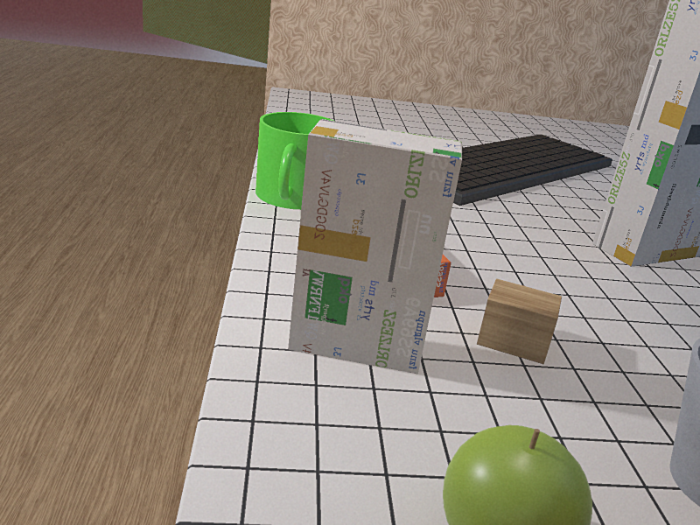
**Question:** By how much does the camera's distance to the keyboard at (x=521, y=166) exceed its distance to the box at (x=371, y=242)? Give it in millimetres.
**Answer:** 456

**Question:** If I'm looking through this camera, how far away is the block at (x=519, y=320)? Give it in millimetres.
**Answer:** 474

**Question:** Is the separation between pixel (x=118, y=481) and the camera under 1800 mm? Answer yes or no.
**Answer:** yes

